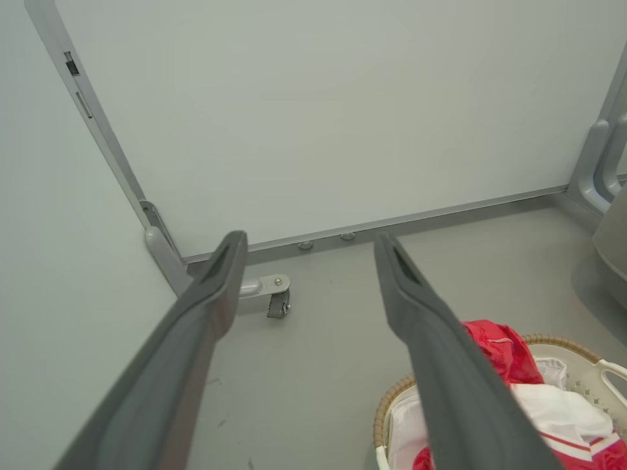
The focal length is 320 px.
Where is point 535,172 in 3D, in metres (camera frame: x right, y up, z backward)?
(0.515, 0.145, -0.737)

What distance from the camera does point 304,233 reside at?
726 mm

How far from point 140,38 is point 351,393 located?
639 millimetres

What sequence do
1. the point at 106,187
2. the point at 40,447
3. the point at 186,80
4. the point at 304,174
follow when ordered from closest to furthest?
the point at 40,447, the point at 106,187, the point at 186,80, the point at 304,174

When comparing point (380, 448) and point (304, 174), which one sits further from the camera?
point (304, 174)

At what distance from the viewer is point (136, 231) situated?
18.76 inches

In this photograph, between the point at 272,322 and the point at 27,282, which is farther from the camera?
the point at 272,322

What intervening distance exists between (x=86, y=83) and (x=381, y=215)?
1.980 feet

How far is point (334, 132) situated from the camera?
58.6cm

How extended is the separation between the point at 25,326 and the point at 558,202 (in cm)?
107.3

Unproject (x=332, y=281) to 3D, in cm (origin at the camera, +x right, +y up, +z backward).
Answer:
(4.4, -10.2, -71.9)

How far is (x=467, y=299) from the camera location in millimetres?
647

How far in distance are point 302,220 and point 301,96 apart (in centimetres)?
26.6

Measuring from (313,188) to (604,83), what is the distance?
2.047ft

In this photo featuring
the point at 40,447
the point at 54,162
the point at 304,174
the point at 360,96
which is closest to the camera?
the point at 40,447

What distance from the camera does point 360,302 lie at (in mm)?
668

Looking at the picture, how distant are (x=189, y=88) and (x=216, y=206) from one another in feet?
0.753

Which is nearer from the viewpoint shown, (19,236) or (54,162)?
(19,236)

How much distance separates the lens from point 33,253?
0.899 ft

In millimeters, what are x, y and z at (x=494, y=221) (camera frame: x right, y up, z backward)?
(456, 35, -807)

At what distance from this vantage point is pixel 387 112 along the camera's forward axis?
58.0cm

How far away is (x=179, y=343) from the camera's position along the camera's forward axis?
6.9cm

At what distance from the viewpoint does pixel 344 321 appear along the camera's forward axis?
2.093 ft
